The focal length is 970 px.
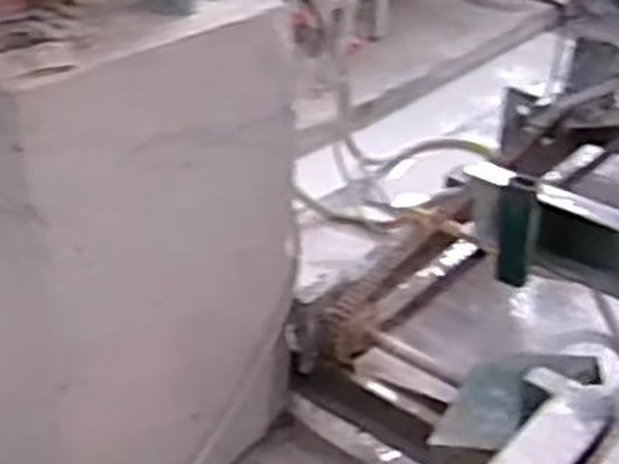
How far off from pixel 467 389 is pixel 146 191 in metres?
0.65

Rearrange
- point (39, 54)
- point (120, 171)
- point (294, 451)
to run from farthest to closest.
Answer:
point (294, 451), point (120, 171), point (39, 54)

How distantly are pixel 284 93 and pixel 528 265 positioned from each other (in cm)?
55.1

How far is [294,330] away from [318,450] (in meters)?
0.25

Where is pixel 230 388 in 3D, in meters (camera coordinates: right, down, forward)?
(-0.142, 0.282, 1.780)

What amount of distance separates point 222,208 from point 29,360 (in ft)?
1.25

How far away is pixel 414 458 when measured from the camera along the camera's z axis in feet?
6.30

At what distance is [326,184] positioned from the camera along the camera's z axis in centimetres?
285.5

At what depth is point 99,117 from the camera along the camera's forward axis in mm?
1419

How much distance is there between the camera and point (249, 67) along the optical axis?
152.9 cm

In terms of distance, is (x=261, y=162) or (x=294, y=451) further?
(x=294, y=451)

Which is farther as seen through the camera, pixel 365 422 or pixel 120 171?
pixel 365 422

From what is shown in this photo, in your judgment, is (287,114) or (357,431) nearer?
(287,114)

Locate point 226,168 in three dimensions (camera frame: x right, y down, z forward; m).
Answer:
(-0.135, -0.104, 1.586)

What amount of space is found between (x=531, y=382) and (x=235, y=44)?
27.91 inches

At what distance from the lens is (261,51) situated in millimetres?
1525

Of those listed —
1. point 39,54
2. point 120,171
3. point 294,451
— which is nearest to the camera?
point 39,54

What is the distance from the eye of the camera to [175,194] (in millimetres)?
1551

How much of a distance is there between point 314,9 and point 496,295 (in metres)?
0.82

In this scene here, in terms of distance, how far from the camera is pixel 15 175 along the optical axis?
4.193 ft

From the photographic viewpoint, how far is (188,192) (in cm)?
156.0

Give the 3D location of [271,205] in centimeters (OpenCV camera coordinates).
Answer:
(-6.5, -4.5, 167.8)

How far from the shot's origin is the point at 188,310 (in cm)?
163.6
